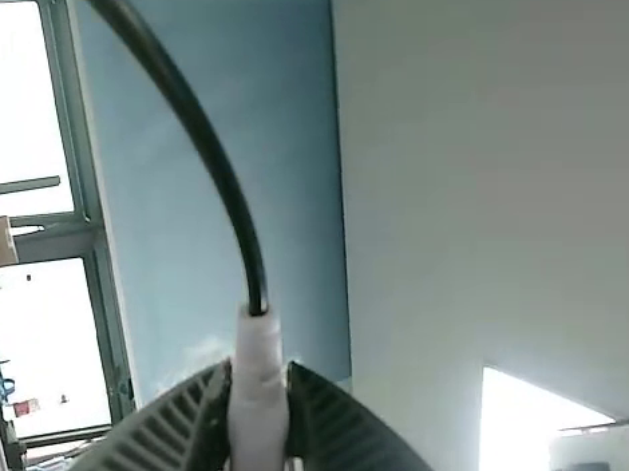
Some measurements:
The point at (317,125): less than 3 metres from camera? Yes.
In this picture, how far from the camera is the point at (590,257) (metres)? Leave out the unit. 1.060
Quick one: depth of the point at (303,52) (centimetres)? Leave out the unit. 153.9
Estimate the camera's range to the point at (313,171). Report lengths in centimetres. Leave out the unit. 161.8
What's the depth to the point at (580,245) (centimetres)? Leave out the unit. 107.1
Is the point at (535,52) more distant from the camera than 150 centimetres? No.
